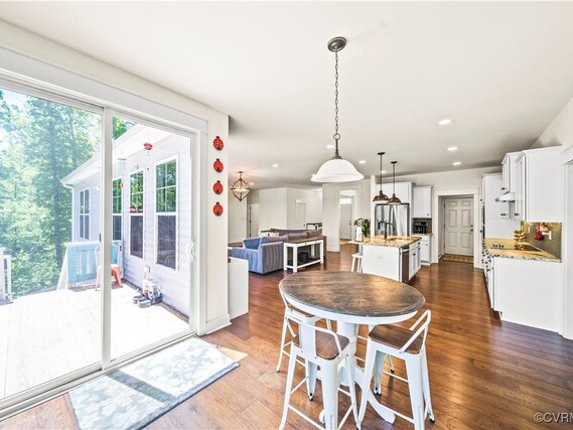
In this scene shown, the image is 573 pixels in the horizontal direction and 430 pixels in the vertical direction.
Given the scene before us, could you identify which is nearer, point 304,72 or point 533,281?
point 304,72

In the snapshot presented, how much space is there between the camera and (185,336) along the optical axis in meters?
2.64

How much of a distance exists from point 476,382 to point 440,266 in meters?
5.15

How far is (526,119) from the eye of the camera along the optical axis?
10.9ft

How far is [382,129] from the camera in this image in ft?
11.9

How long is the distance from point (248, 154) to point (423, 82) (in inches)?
136

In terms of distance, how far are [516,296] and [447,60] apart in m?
3.10

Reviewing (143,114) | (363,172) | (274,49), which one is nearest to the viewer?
(274,49)

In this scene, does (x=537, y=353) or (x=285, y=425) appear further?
(x=537, y=353)

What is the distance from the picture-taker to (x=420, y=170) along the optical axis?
6889 mm

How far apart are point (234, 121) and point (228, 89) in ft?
2.81

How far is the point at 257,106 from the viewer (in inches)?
109

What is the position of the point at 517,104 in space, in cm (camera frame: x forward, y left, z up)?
(285, -257, 124)

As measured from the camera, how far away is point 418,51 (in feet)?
6.22

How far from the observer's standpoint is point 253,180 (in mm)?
8845

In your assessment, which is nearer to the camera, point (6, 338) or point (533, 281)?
point (6, 338)

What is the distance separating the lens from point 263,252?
5.63 metres

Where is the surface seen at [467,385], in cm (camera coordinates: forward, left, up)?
(206, -147, -139)

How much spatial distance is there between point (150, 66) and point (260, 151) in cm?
290

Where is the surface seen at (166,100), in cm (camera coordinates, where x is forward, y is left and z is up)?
(238, 122, 116)

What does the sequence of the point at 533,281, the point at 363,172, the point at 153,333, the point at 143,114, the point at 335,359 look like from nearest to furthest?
the point at 335,359, the point at 143,114, the point at 153,333, the point at 533,281, the point at 363,172

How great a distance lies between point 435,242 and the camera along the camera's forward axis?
23.1 ft

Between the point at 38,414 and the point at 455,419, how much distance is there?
2882 millimetres
